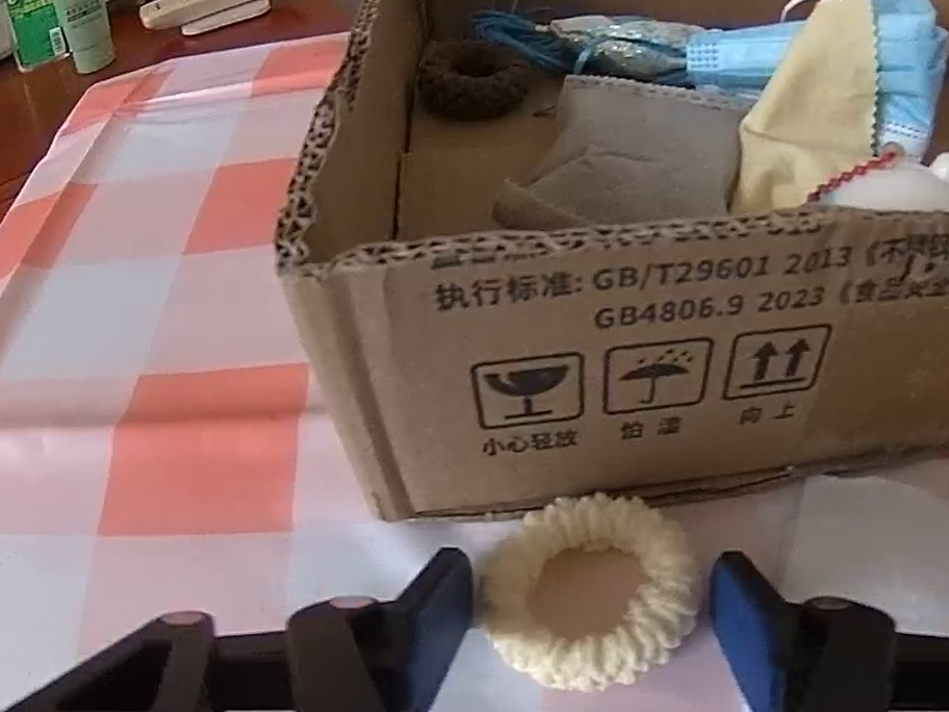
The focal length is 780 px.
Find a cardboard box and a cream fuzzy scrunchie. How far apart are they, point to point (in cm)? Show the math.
Cardboard box: at (489, 367), depth ≈ 13.4 cm
Cream fuzzy scrunchie: at (657, 621), depth ≈ 14.4 cm
Difference across the image ≈ 5.7 cm
Depth difference = 14.4 - 13.4 = 1.0 cm
Straight-line distance = √(difference across the image² + depth difference²) = √(5.7² + 1.0²) = 5.8 cm
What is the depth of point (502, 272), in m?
0.118
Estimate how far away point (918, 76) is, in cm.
21.7
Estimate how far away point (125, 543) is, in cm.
16.1
